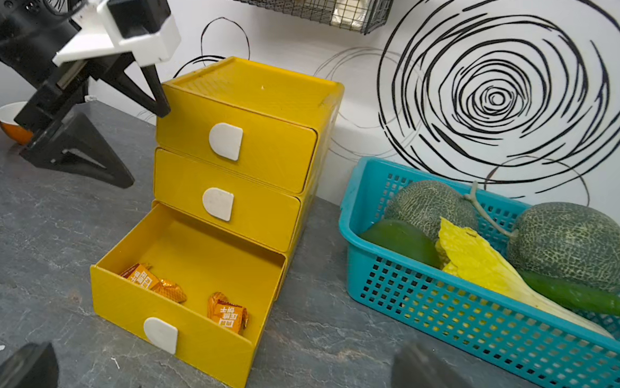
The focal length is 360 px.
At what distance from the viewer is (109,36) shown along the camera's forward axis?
0.211m

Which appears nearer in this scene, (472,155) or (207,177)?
(207,177)

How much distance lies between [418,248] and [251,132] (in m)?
0.252

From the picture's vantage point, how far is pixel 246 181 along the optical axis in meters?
0.390

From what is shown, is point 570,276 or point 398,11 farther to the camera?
point 398,11

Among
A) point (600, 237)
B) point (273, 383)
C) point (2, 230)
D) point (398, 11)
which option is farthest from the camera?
point (398, 11)

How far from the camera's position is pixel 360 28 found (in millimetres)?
441

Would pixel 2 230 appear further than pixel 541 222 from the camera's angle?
No

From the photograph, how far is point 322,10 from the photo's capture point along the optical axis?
0.457 m

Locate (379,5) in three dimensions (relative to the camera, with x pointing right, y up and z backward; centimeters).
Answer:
(8.4, 22.4, -46.6)

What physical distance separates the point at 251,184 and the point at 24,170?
44.7 centimetres

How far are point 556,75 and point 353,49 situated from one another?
10.93 inches

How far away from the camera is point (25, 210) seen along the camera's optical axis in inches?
17.78

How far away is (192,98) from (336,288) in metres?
0.310

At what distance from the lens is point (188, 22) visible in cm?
70.8

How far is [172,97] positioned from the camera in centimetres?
36.9

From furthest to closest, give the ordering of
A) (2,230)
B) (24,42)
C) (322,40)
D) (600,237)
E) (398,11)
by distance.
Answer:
(322,40), (398,11), (600,237), (2,230), (24,42)

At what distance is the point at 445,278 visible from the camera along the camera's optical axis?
0.424 metres

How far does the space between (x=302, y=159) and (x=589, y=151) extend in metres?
0.451

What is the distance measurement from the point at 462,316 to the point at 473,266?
0.177 feet

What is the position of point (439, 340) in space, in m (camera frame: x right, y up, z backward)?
(0.148, -0.163, -0.502)

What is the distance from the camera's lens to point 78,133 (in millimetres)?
222

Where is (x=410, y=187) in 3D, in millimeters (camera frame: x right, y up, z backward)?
(141, 12, -582)
